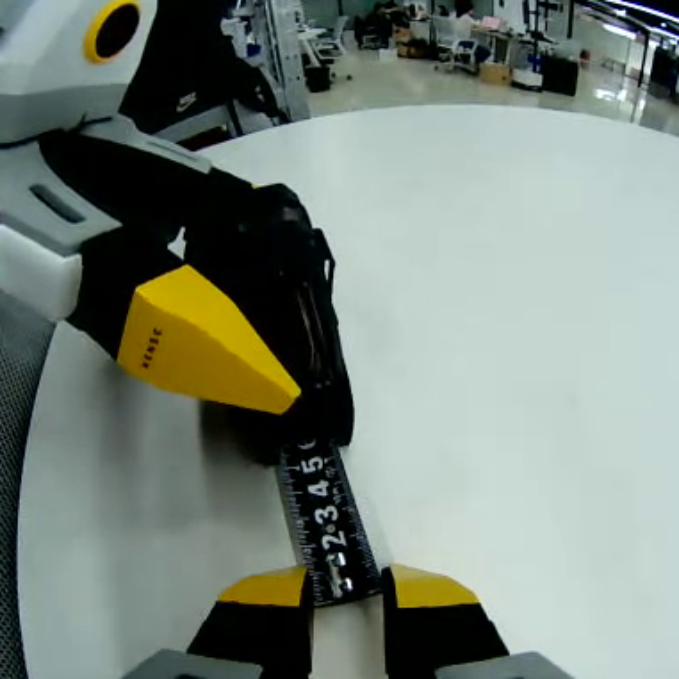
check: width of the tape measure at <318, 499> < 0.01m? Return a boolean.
false
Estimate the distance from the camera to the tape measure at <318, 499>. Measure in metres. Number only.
0.129
